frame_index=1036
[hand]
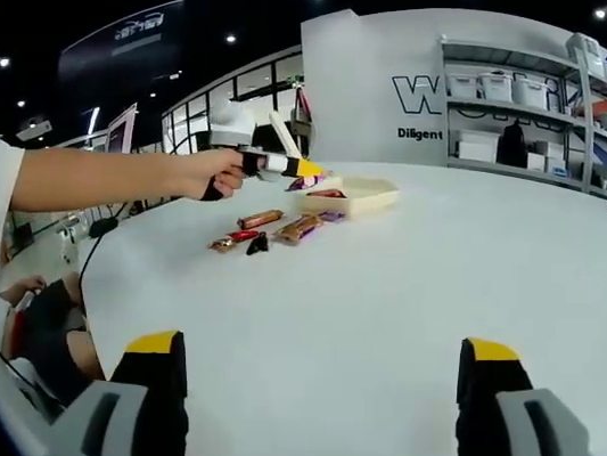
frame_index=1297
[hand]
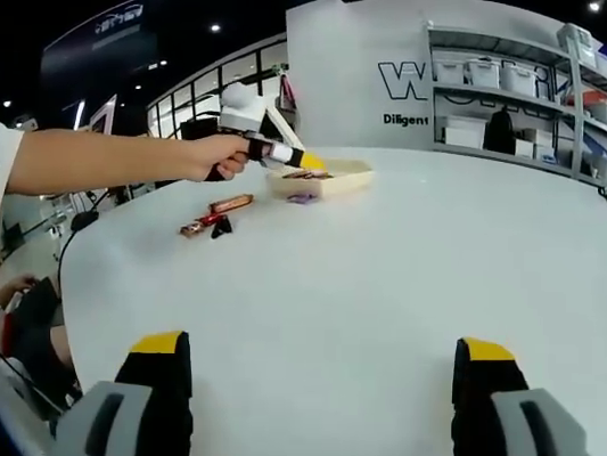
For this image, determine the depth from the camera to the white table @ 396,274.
approximately 7.4 in
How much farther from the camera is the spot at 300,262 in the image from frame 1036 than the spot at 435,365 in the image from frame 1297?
6.6 in
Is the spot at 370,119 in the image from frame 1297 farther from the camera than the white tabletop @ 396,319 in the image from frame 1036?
yep
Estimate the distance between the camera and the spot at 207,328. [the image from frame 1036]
approximately 6.9 in
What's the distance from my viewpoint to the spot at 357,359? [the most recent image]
approximately 4.7 in
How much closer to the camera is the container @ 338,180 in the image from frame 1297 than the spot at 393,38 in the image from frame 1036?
61.7 in
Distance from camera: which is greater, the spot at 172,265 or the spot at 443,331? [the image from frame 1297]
the spot at 172,265
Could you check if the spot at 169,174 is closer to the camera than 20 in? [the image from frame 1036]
yep
